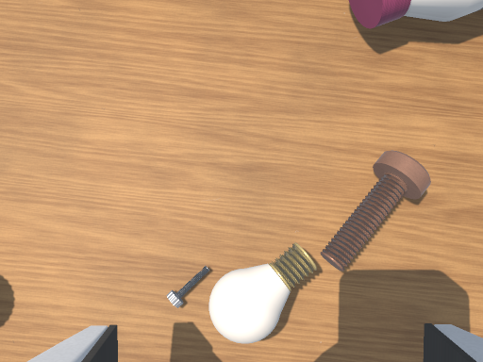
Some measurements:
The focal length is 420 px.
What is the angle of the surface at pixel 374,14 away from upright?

approximately 0 degrees

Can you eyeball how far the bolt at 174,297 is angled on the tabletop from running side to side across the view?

approximately 44 degrees

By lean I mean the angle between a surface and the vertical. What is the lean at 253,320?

approximately 69 degrees

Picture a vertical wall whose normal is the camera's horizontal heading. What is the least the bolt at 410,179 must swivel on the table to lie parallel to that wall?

approximately 49 degrees

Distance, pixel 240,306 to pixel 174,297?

approximately 33 millimetres

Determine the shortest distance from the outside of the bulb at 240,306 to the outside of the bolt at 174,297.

approximately 8 millimetres

